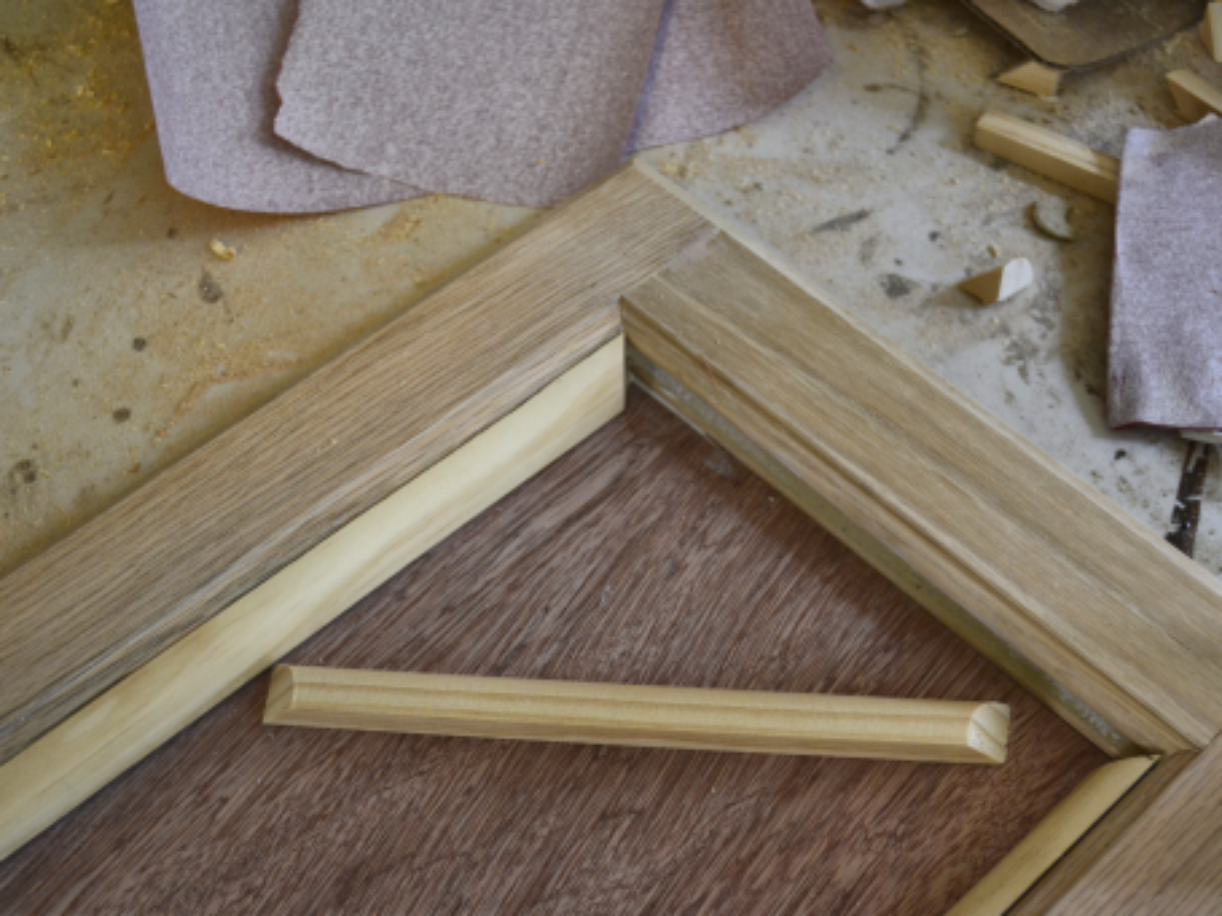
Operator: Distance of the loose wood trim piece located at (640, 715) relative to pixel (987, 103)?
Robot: Around 0.247 m.
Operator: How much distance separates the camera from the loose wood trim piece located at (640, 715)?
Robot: Around 0.441 m.
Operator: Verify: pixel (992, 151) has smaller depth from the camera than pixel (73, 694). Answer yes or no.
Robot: No.
